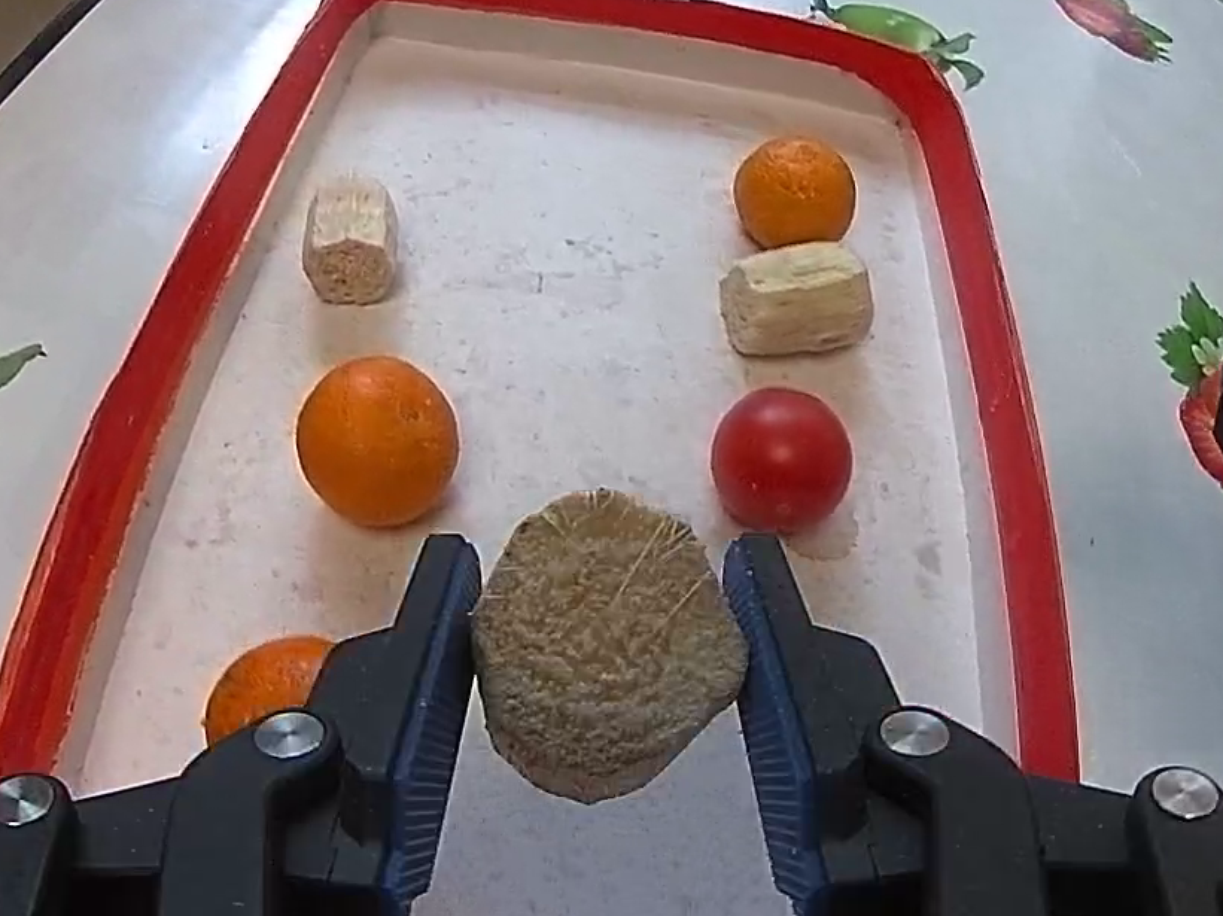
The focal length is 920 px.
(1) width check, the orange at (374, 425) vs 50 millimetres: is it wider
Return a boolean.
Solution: false
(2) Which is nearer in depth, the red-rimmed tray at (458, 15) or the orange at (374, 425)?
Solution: the orange
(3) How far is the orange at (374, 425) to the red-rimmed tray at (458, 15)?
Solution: 178 millimetres
